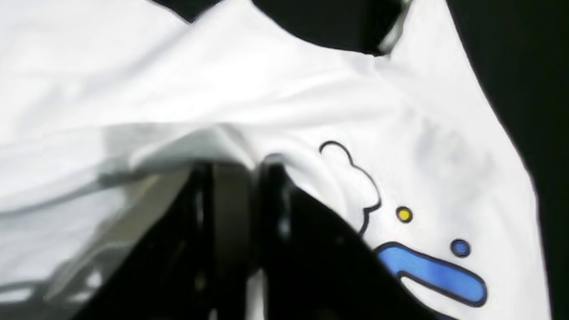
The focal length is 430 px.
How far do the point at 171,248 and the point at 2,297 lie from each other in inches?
4.51

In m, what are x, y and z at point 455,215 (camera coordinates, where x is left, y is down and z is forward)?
(-0.098, 0.033, 0.259)

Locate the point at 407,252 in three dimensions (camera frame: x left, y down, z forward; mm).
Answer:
(-68, 52, 246)

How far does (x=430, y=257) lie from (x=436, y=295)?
21 millimetres

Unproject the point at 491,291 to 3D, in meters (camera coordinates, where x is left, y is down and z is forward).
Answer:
(-0.115, 0.074, 0.249)

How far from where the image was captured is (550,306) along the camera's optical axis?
294mm

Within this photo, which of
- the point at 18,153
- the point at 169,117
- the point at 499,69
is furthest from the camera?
the point at 499,69

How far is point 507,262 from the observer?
0.842 ft

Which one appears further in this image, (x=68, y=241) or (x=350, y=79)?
(x=350, y=79)

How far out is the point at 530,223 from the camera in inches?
10.64

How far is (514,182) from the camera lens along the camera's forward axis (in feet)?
0.883

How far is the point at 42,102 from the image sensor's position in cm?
19.8

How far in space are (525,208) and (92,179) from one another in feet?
0.799

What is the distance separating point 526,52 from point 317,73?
187 mm

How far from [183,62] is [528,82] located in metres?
0.258

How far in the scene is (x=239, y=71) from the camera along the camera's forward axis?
24.3 centimetres

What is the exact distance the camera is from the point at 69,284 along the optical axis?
15.7cm

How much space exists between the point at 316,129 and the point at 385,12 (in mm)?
108

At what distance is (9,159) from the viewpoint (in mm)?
153

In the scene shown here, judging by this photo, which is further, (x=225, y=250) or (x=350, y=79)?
(x=350, y=79)

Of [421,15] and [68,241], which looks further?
[421,15]

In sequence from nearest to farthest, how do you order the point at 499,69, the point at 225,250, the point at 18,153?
the point at 225,250 < the point at 18,153 < the point at 499,69

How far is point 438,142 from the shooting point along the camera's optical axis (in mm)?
272
